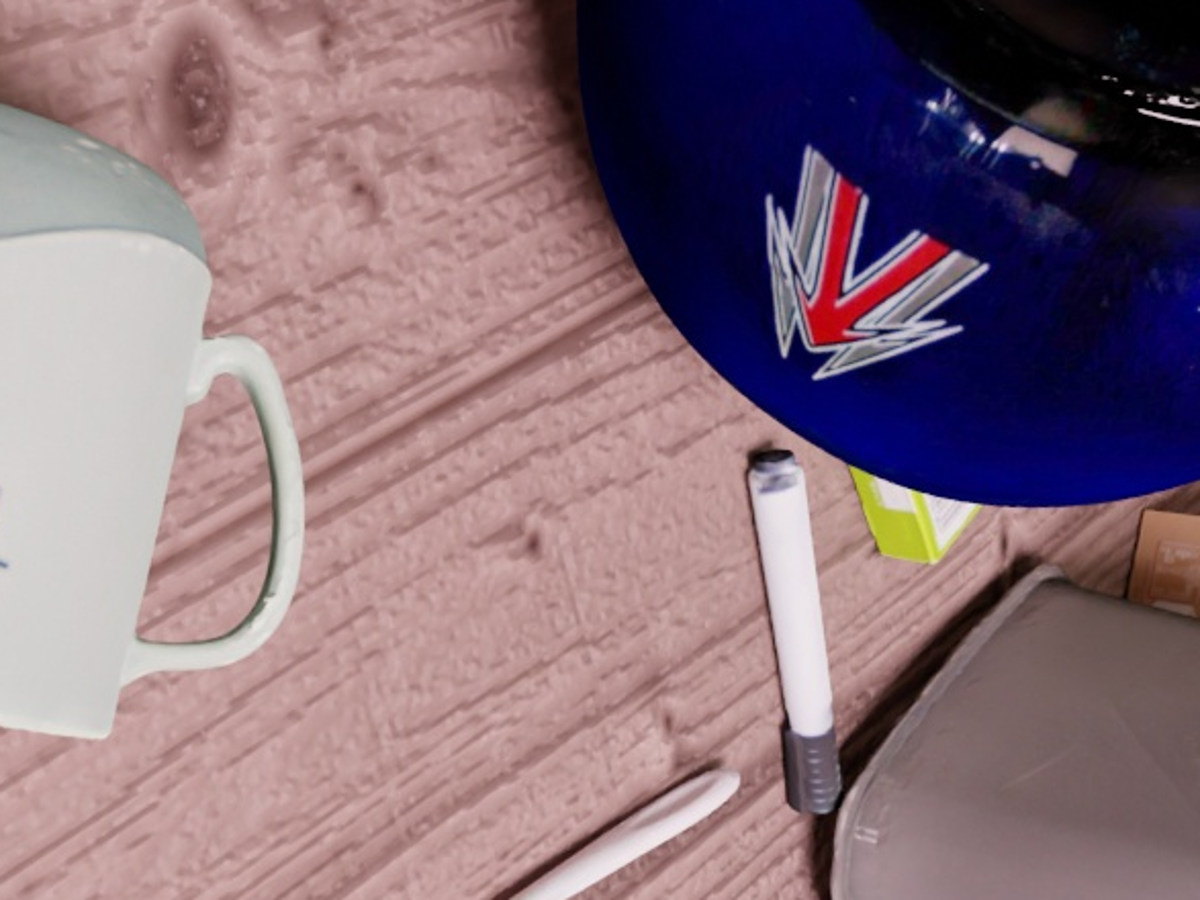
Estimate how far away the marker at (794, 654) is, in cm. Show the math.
Edges: (771, 449), (819, 815)
Actual size across the view ≈ 12.3 cm
Size in the image = √((819 − 771)² + (815 − 449)²) = 369 px
Focal length ≈ 1880 px
Distance = focal length × actual size ÷ size in the image = 1880 × 12.3 ÷ 369 = 62.7 cm
